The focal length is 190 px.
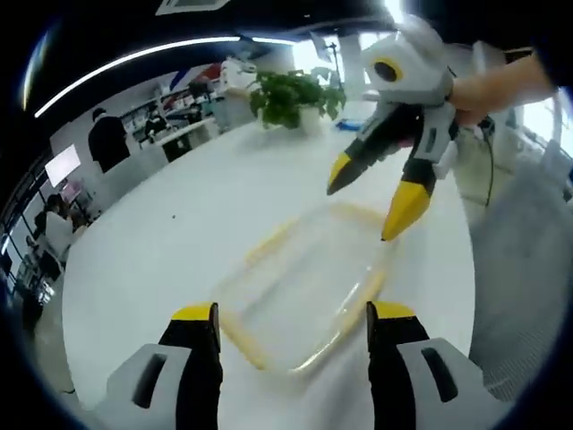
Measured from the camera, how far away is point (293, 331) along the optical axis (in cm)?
17.5

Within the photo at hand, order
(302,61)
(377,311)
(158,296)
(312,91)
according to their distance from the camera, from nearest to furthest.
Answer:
(377,311) < (158,296) < (312,91) < (302,61)

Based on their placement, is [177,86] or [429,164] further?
[177,86]

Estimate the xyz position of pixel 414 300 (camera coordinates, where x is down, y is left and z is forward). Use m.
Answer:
(0.100, -0.144, 0.171)

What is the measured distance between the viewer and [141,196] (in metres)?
0.574

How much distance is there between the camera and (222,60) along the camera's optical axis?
3.922 m

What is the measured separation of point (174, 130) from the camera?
314.6cm

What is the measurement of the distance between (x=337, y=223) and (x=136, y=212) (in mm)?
607

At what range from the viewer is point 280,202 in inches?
14.39

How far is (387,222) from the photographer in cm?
12.9

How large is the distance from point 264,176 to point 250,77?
1323 mm

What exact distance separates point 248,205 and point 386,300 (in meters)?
0.298

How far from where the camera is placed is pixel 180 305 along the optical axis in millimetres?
211

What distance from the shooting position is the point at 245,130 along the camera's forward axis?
1.040m

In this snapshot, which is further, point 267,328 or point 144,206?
point 144,206

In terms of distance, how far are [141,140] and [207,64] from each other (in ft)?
9.329

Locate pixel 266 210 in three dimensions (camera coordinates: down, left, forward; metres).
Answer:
(-0.007, 0.047, 0.350)

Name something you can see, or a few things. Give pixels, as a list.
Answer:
- clear container [300, 290]
